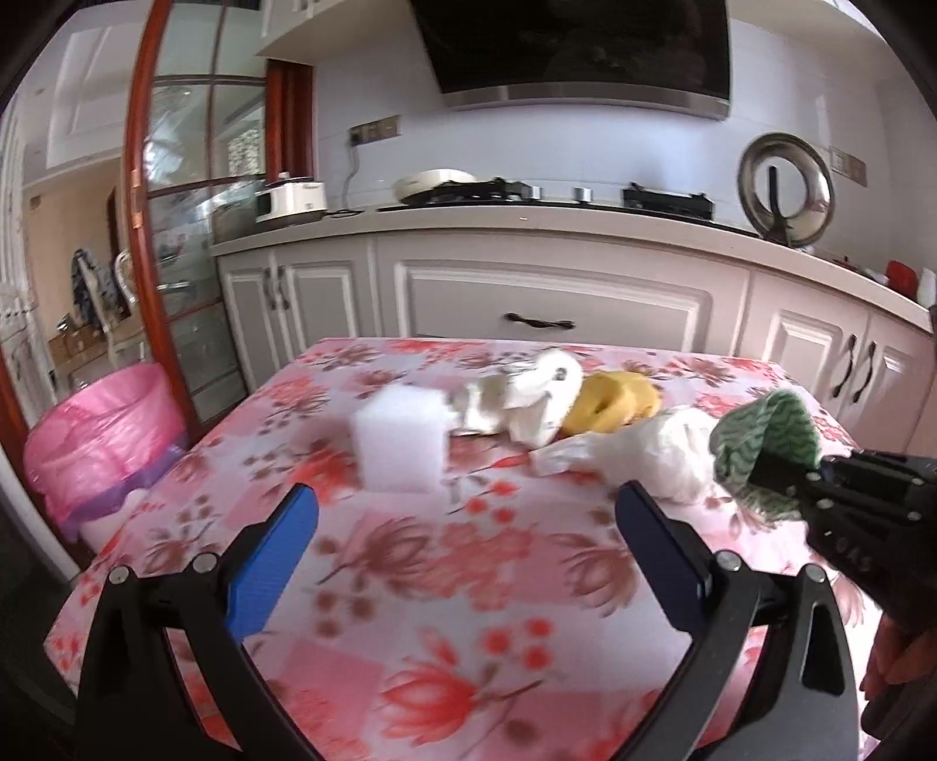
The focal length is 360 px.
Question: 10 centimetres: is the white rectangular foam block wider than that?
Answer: no

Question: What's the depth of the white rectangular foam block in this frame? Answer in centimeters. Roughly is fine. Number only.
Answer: 24

